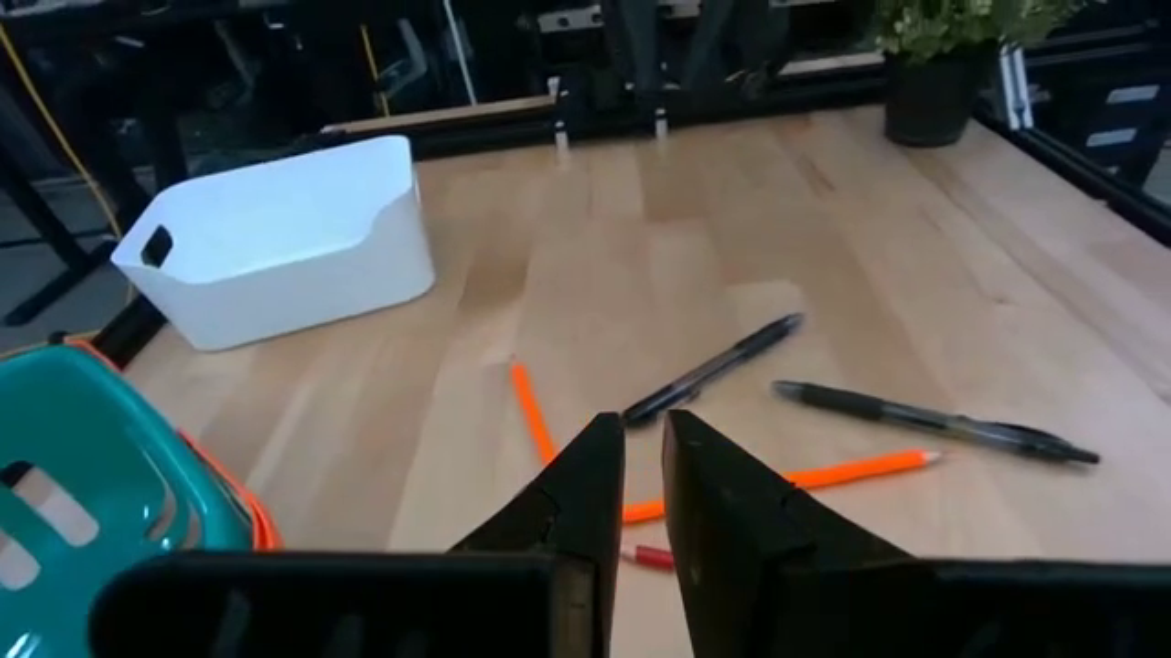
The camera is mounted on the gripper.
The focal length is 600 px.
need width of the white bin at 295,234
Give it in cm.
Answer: 18.8 cm.
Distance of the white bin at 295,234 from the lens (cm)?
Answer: 50.3 cm.
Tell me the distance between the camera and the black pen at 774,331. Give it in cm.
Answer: 34.9 cm.
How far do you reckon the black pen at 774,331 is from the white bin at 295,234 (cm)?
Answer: 40.1 cm.
